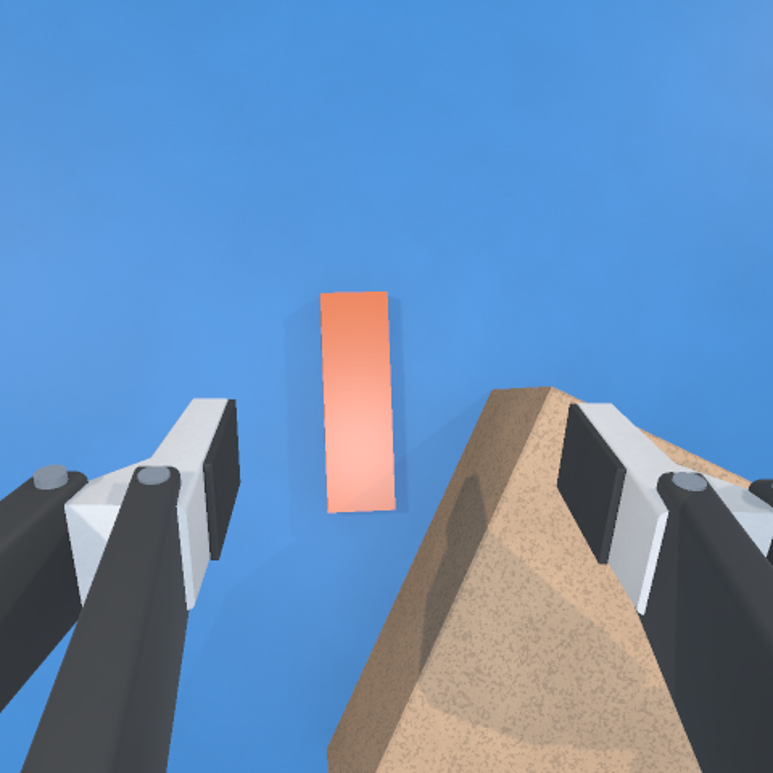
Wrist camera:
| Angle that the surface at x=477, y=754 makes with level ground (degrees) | 0 |
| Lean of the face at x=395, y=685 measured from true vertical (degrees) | 0 |
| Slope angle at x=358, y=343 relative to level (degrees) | 0 |
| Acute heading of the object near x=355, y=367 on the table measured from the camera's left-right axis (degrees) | 88 |
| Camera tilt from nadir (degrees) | 7 |
